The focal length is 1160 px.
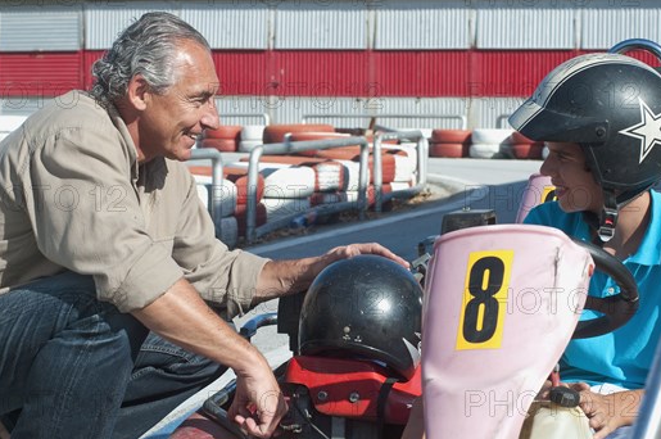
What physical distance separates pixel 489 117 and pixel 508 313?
27028mm

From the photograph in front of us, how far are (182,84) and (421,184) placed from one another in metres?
10.3

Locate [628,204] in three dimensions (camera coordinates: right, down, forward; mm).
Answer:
(750, -37, 2915)

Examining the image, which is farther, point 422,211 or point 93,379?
point 422,211

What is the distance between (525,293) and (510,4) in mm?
27525

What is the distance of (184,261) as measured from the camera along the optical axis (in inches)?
134

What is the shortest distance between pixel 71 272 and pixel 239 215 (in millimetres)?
6339

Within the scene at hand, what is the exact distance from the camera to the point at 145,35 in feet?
9.65

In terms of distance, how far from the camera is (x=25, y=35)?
107 ft

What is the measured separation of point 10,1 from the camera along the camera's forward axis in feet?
106

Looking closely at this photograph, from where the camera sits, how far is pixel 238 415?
108 inches

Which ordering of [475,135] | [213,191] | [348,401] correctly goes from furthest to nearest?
[475,135] > [213,191] > [348,401]

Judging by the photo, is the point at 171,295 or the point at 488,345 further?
the point at 171,295

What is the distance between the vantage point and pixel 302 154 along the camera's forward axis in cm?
1334

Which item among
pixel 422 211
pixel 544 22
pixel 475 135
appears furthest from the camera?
pixel 544 22

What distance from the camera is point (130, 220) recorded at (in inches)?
108

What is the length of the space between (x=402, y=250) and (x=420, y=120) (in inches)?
832

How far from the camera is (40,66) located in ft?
107

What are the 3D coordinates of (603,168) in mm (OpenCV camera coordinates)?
(661, -123, 2799)

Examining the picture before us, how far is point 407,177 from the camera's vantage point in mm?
12793

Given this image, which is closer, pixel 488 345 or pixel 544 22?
pixel 488 345

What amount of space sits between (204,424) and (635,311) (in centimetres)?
106

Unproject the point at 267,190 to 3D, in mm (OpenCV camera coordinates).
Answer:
(-535, -245, 9849)
